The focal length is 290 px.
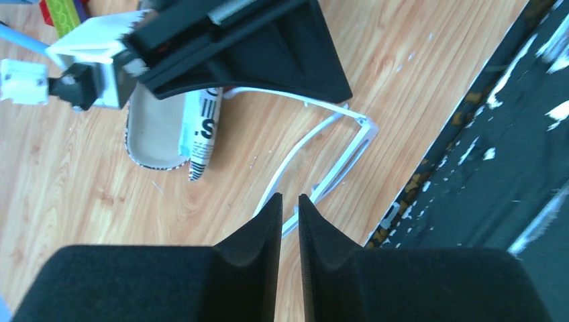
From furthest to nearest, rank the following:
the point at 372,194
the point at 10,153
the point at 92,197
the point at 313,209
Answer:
the point at 10,153 → the point at 92,197 → the point at 372,194 → the point at 313,209

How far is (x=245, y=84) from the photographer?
0.166 m

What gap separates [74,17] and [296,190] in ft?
1.099

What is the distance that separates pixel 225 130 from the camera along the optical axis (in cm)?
27.6

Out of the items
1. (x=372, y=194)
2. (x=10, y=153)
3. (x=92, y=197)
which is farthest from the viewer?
(x=10, y=153)

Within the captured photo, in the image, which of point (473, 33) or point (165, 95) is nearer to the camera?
point (165, 95)

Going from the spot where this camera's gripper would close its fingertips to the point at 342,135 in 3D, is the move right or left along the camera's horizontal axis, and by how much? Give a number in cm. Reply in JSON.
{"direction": "right", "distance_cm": 4.2}

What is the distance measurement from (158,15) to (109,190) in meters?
0.302

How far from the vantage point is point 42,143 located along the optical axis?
0.426 meters

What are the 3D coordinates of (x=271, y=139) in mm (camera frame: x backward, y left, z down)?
(-254, 16, -22)

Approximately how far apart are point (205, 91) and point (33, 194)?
1.348 feet

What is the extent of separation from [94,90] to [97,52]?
0.024 metres

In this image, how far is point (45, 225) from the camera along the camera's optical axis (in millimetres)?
430

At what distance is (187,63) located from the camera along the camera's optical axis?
144 millimetres

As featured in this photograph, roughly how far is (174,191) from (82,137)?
18.1 centimetres

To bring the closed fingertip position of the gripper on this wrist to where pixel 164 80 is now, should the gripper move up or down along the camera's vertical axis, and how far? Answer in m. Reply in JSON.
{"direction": "up", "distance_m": 0.062}

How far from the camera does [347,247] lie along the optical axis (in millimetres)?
81

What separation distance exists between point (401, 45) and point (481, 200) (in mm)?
118

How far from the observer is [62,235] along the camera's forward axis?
16.13 inches

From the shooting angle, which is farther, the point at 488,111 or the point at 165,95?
the point at 488,111

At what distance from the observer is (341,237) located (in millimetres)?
90

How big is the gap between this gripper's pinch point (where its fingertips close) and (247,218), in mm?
129

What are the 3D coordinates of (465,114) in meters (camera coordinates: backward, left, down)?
(-0.190, -0.116, -0.033)

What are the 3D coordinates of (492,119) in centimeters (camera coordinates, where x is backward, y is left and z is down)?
(-18.3, -12.9, -2.8)

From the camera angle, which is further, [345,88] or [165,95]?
[345,88]

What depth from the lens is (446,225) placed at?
19.6 centimetres

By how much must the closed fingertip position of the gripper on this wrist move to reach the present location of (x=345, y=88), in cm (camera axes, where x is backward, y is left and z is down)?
(-3.6, -3.7, -6.6)
